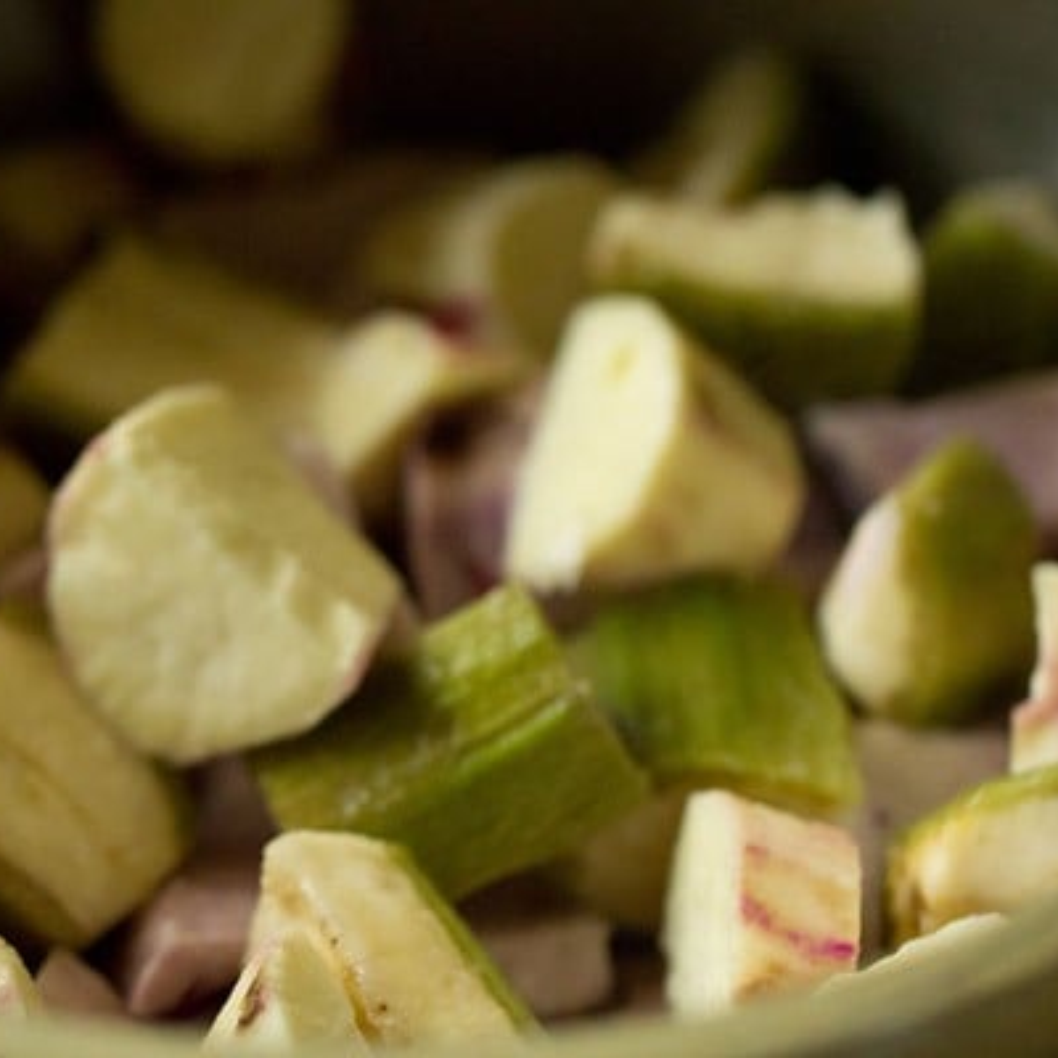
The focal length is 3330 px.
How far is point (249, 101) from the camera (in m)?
0.323
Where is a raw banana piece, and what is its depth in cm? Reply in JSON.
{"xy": [461, 752], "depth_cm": 25.5}
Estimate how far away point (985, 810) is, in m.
0.246
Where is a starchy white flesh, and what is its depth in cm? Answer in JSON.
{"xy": [207, 583], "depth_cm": 25.8}
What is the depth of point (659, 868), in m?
0.265
